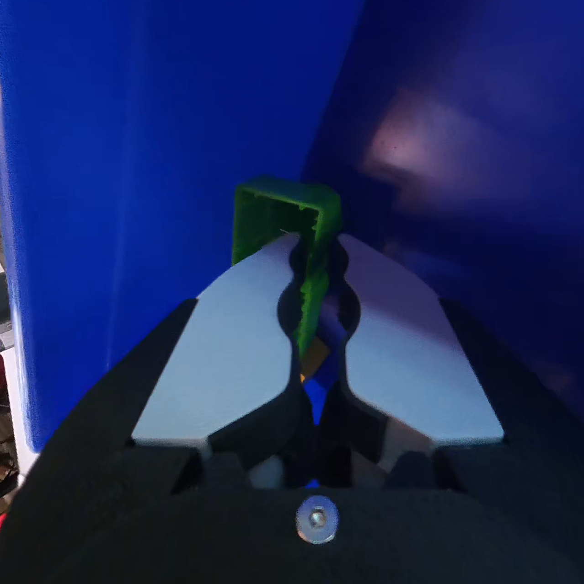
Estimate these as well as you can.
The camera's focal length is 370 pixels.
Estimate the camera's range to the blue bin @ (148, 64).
About 84 millimeters.
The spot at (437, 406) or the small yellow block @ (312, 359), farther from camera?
Farther: the small yellow block @ (312, 359)
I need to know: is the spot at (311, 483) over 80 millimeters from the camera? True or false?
True
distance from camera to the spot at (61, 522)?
Around 58 millimeters.
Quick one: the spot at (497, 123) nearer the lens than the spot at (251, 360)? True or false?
False
